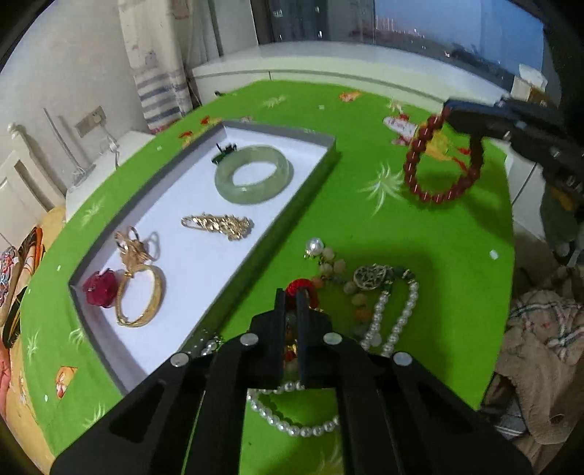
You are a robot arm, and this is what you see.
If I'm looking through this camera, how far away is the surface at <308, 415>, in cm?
~11.0 centimeters
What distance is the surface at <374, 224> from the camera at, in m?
~0.186 meters
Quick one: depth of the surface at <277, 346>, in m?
~0.076 meters
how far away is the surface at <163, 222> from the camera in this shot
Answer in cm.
~21.2 centimeters
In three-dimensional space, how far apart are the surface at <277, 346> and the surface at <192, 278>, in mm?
~124 millimeters
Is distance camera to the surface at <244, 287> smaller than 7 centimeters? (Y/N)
N
